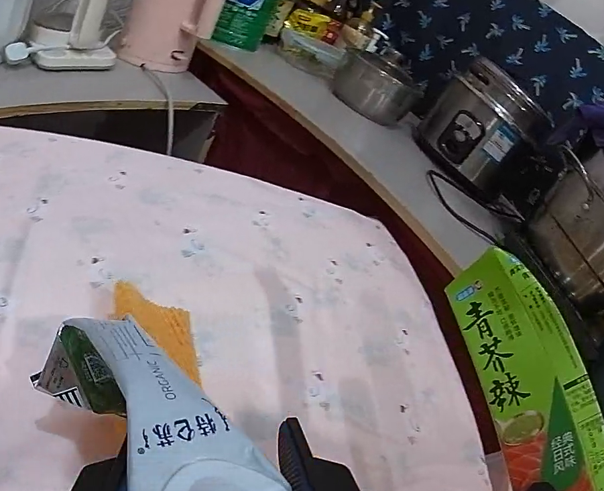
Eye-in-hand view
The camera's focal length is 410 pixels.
Answer this for the image: the spot at 549,384 closer to the camera than the spot at 37,111? -> yes
Find the depth of the spot at 430,131. -> 33.3 inches
Are the camera and the spot at 505,275 separated by more than 4.3 inches? -> yes
Identify whichever of the spot at 64,48 and the spot at 527,70 lies farther from the camera. -> the spot at 527,70
I'm checking: the spot at 29,105 further than 8 inches from the camera? -> yes
Now find how far the spot at 29,105 is from the spot at 430,131. -> 29.4 inches
Now find how far the spot at 527,70 is from the spot at 549,384. -> 39.7 inches
